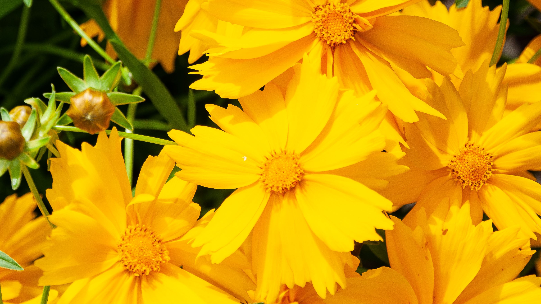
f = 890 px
Tell me how far into the scene the brown flower bud at (91, 110) sits, measured from the camera. Give it in cm.
roughly 21.5 cm
Distance of the spot at pixel (12, 138) from the lens, in cm?
roughly 21.2 cm
Tell me if the spot at pixel (349, 141) is beyond 50 cm from the camera. Yes or no?
no
the depth at the spot at pixel (496, 289), in cm?
roughly 23.3 cm
How far from the camera would you say the spot at pixel (69, 256) is, in cm?
roughly 22.4 cm
